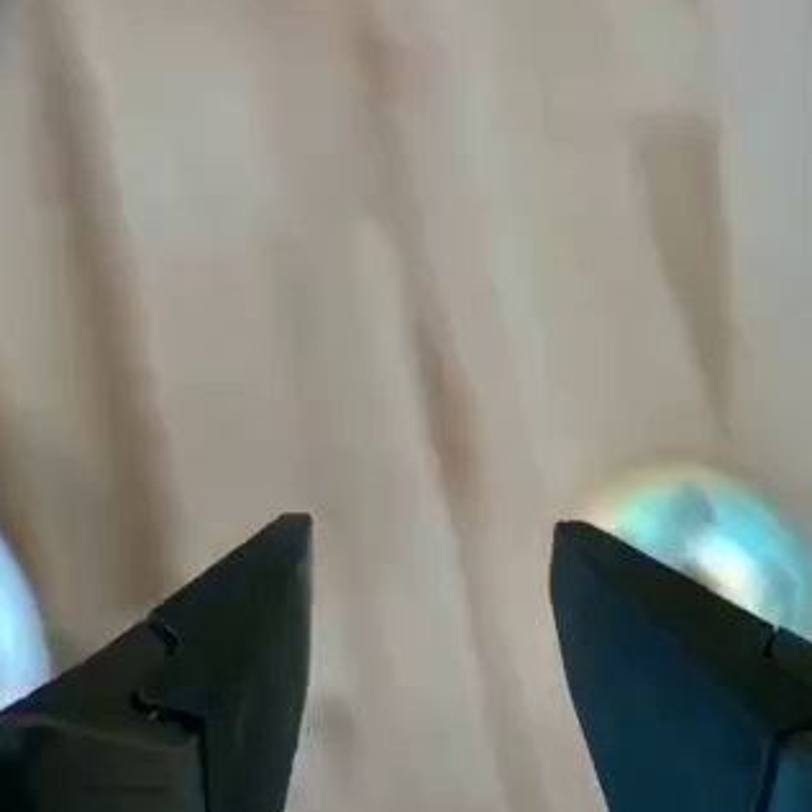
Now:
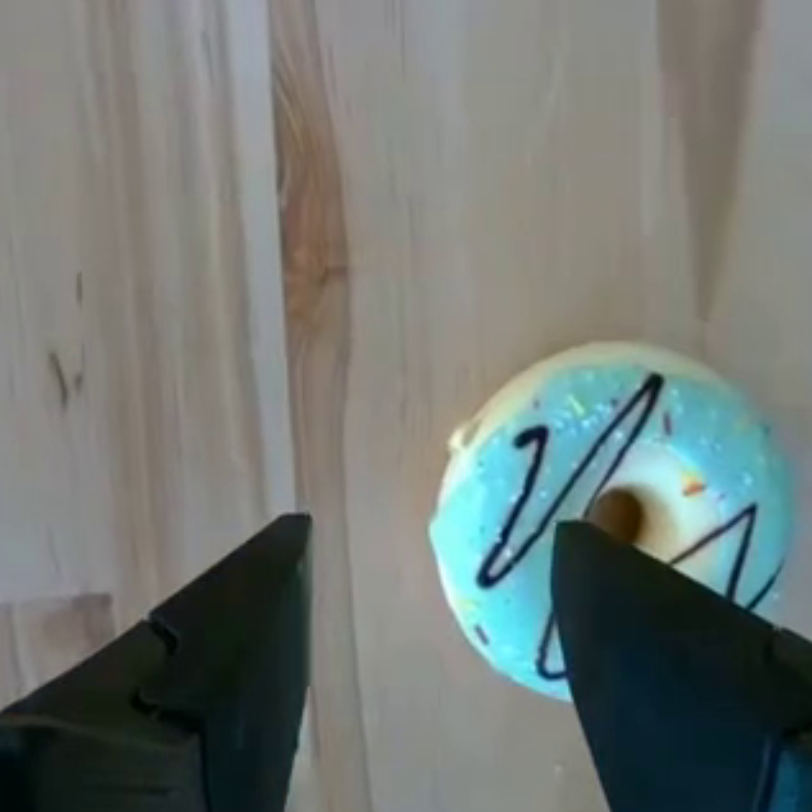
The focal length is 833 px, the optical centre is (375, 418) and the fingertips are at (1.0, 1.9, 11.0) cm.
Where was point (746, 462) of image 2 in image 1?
[774, 544]
